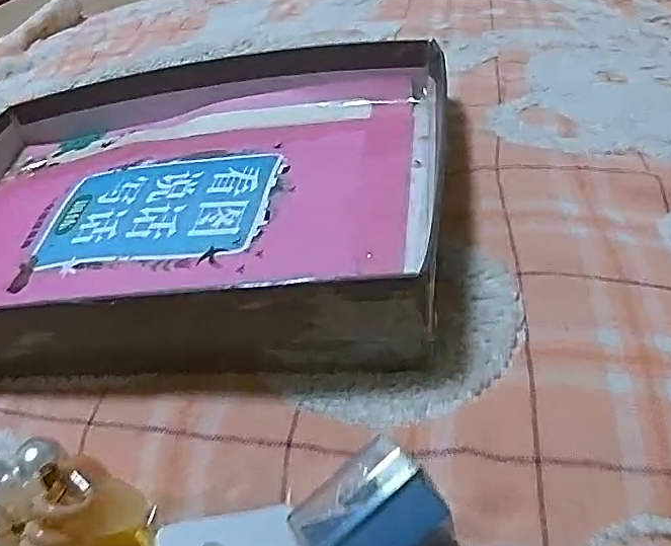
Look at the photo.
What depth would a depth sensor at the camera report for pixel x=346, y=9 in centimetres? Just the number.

56

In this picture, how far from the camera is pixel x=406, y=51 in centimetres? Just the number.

36

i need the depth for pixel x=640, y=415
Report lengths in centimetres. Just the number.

17

